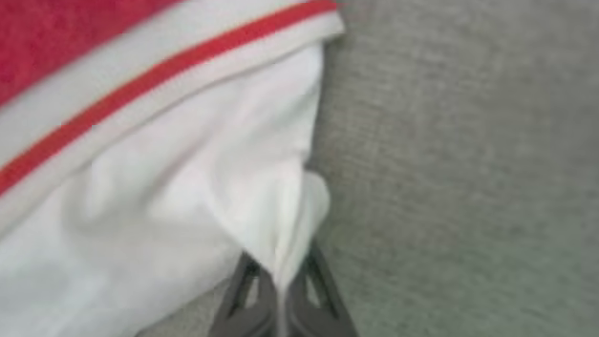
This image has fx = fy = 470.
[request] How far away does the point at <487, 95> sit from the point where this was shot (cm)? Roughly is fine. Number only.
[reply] 11
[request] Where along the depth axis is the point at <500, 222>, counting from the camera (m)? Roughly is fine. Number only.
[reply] 0.10
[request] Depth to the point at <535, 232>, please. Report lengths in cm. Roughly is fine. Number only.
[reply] 10
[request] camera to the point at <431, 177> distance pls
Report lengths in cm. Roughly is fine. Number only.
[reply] 11
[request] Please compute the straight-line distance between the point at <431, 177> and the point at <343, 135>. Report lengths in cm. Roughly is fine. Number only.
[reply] 2
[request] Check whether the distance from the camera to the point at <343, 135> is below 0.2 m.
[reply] yes
